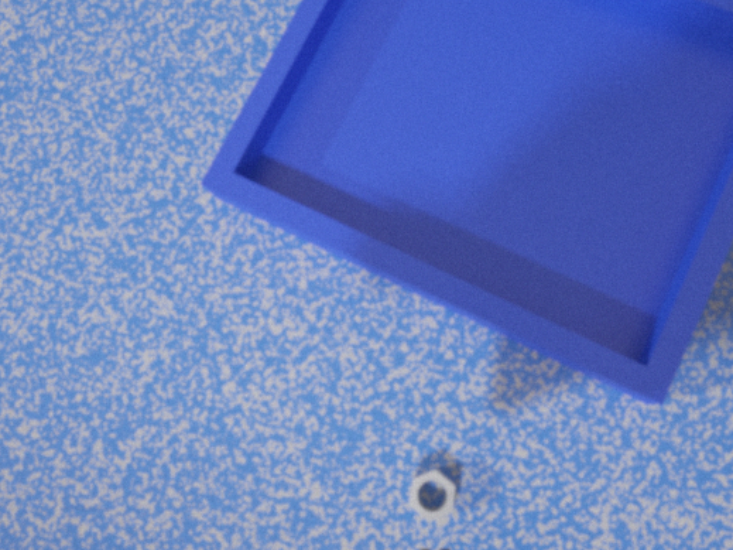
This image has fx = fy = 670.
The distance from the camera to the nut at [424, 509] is 15 cm.
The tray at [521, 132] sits 16 cm from the camera.
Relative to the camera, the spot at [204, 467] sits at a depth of 16 cm.
